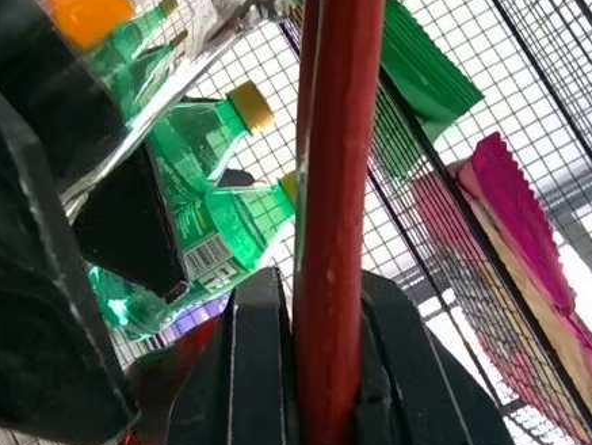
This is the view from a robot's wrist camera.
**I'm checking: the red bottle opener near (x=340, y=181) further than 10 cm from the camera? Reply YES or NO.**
NO.

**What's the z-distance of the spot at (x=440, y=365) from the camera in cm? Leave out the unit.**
7.0

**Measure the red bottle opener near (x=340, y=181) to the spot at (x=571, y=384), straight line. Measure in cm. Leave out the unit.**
18.0

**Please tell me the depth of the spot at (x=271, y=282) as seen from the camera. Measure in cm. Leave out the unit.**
8.6

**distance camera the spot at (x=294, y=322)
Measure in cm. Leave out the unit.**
6.8

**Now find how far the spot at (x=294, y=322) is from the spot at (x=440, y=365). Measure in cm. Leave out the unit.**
2.0

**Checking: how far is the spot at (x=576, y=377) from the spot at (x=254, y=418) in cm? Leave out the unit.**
17.6

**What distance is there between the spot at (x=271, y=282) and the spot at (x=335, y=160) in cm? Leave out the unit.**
3.0

